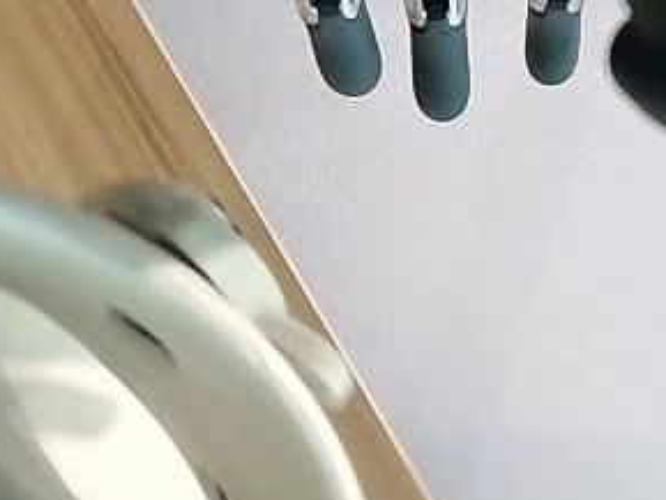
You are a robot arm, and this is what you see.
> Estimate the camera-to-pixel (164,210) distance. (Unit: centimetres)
The camera is 13.3 cm from pixel (164,210).
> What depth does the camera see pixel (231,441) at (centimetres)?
Depth: 9.5 cm.
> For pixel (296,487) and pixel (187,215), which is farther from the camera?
pixel (187,215)
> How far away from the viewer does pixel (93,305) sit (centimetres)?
Close to 10.5 cm.
